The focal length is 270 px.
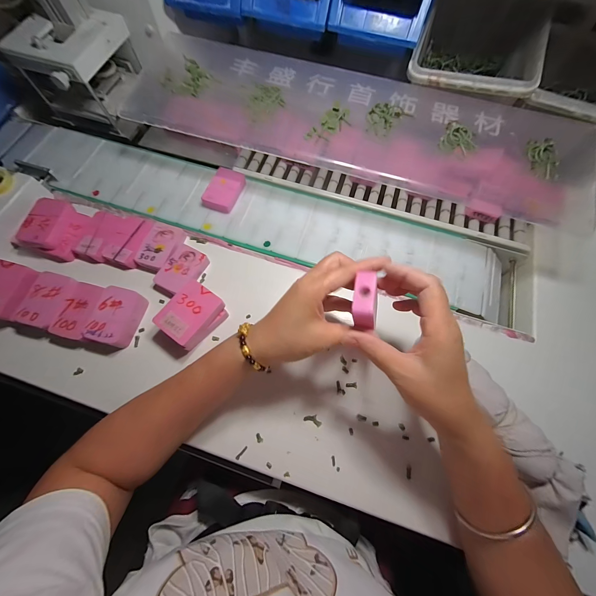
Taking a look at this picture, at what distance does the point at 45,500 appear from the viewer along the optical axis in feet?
0.691

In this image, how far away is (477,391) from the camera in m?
0.295

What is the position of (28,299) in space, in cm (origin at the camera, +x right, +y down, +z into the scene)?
(-34.1, 0.2, 33.9)

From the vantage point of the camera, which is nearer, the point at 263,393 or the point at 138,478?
the point at 138,478

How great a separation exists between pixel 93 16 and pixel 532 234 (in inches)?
29.62

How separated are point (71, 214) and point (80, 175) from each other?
93 mm

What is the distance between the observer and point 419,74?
361mm

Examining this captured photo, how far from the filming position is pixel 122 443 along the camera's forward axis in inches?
9.83

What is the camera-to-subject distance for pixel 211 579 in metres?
0.197

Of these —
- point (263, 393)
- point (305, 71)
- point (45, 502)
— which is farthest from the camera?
point (305, 71)

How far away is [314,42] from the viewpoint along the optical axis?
0.585m

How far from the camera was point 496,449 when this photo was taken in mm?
210

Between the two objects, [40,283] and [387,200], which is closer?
[40,283]

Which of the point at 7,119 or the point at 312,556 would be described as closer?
the point at 312,556

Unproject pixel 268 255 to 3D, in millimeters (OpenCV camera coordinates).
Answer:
(-43, -63, 399)

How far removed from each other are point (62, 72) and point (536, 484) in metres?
0.780

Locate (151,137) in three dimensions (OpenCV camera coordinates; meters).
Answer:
(-0.264, -0.289, 0.482)

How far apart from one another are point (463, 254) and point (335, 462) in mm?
335

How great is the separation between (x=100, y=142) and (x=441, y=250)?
1.928ft

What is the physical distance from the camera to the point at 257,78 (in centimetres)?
37.9

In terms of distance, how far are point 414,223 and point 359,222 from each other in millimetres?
86

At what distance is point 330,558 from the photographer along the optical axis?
0.787ft

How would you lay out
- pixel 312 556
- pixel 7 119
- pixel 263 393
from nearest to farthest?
pixel 312 556 < pixel 263 393 < pixel 7 119
